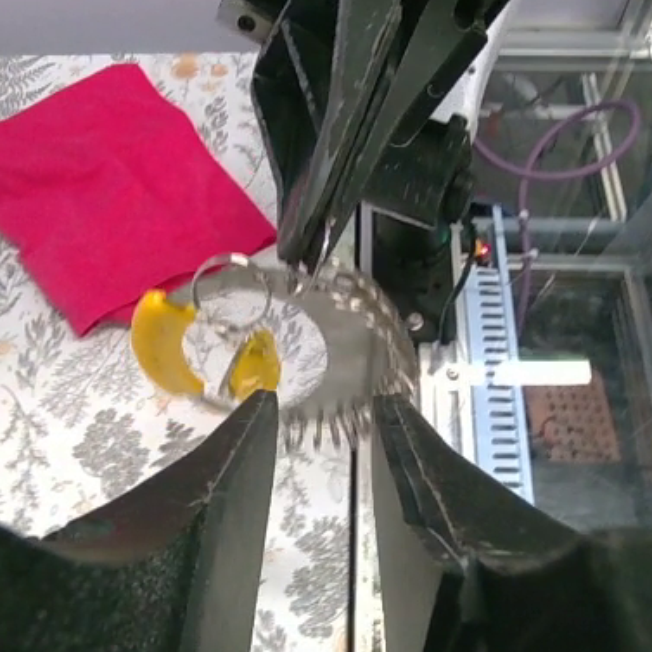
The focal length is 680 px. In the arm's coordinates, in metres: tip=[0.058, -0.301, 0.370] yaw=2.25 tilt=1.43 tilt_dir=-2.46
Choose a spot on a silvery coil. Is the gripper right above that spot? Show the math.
Silvery coil: at (331, 351)
Spot straight below the gripper: (335, 629)
Offset right in the picture ≈ 0.002 m
Offset up in the picture ≈ 0.027 m
Picture right, in the arm's axes = (cos(yaw), sin(yaw)) = (cos(2.25), sin(2.25)) = (-0.628, 0.778)
Picture up, in the arm's axes = (-sin(yaw), cos(yaw)) = (-0.778, -0.628)
Move = offset right · picture right + offset up · picture up = 0.002 · (-0.628, 0.778) + 0.027 · (-0.778, -0.628) = (-0.022, -0.015) m
Target = tip + move = (0.058, -0.301) + (-0.022, -0.015) = (0.036, -0.316) m
Distance to move = √((-0.022)² + (-0.015)²) = 0.027 m
Lined up (within 0.02 m)? 0.027 ≥ 0.02, so no
